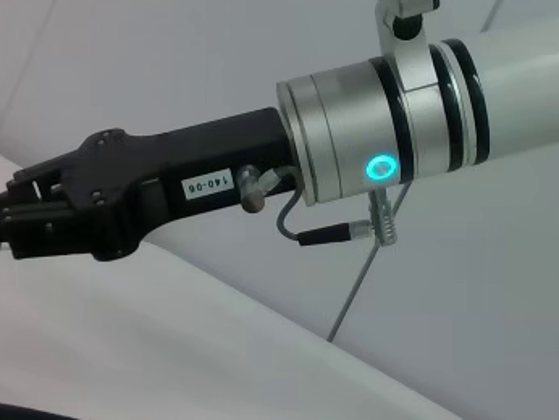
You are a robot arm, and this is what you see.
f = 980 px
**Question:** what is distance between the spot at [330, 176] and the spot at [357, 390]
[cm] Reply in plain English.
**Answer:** The distance is about 35.0 cm.

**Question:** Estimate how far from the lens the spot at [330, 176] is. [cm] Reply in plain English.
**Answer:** Approximately 47.0 cm.

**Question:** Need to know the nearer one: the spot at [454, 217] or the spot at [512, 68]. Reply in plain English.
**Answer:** That would be the spot at [512, 68].

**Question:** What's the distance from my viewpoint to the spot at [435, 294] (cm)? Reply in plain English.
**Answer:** That's 85.8 cm.

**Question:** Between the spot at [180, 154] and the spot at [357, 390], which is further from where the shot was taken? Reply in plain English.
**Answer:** I think the spot at [357, 390].

